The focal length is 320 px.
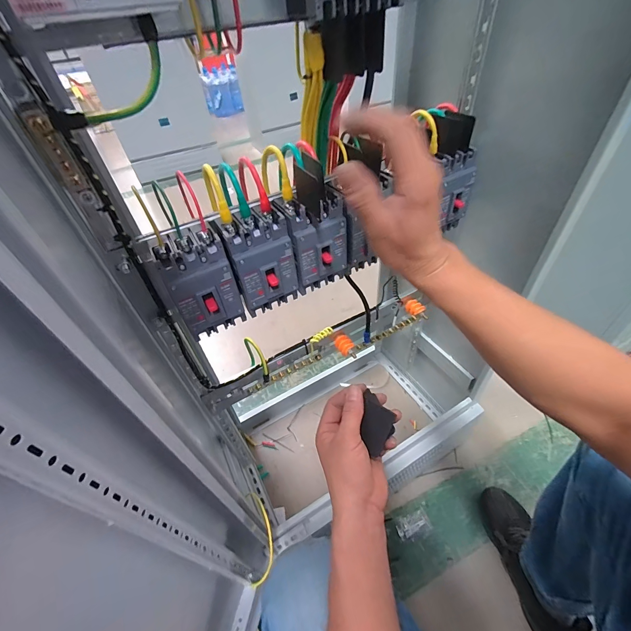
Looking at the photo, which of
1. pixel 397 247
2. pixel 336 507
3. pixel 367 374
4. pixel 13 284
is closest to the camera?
pixel 13 284

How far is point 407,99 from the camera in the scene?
24.01 inches

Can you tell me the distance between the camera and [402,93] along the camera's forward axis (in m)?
0.592

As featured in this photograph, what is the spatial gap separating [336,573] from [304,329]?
103.1 centimetres

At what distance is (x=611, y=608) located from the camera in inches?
15.90

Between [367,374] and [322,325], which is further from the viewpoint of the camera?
[322,325]

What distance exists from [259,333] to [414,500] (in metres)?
0.737

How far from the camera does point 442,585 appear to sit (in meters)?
0.713

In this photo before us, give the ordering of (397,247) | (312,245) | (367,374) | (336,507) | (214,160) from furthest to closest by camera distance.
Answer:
(214,160) > (367,374) > (312,245) > (336,507) > (397,247)

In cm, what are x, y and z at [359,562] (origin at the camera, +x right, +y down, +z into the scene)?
(4.2, 23.8, 30.7)

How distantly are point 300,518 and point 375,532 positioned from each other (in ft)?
1.276

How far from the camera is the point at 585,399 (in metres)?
0.291

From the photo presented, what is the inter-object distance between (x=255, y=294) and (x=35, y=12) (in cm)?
28.9

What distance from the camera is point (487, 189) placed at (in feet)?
1.882

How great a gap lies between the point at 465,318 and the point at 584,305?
3.229 feet

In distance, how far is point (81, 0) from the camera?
21.0cm

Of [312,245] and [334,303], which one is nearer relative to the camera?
[312,245]

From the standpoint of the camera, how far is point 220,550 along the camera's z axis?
1.221 ft

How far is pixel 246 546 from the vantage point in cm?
51.8

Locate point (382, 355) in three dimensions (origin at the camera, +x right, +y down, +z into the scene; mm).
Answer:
(238, 141, 1139)

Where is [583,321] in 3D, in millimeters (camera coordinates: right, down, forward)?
(839, 18, 1003)

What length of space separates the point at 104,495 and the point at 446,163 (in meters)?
0.540

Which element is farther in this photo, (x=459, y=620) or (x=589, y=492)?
(x=459, y=620)
